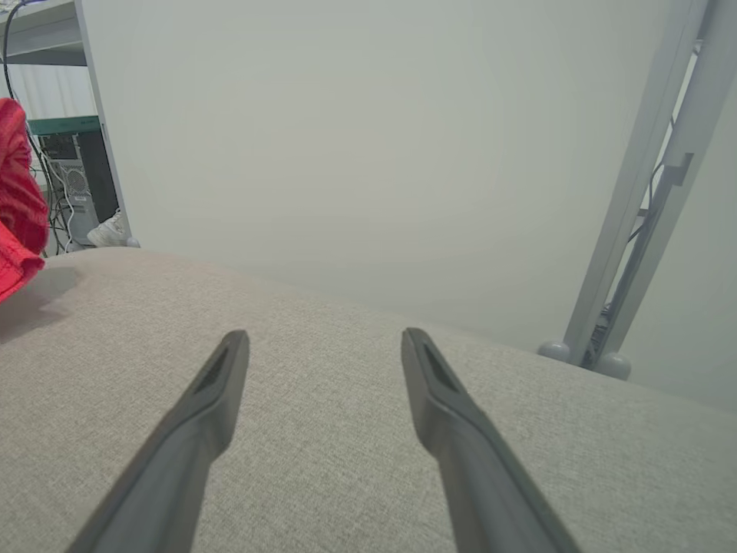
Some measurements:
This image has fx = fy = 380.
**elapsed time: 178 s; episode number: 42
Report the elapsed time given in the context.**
178 s

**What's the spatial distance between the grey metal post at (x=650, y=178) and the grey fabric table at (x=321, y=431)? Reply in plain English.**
Taking depth into account, the grey metal post at (x=650, y=178) and the grey fabric table at (x=321, y=431) are 476 mm apart.

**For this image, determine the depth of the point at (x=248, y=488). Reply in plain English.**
The distance from the camera to the point at (x=248, y=488) is 158 mm.

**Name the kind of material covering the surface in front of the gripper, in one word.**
Fabric

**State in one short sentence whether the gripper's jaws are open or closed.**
The gripper's jaws are open.

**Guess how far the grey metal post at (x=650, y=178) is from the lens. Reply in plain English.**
The camera's distance to the grey metal post at (x=650, y=178) comes out to 467 mm.

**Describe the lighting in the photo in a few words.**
Soft, even indoor lighting

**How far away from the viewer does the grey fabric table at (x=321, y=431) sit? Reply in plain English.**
Relative to the camera, the grey fabric table at (x=321, y=431) sits at a depth of 194 mm.

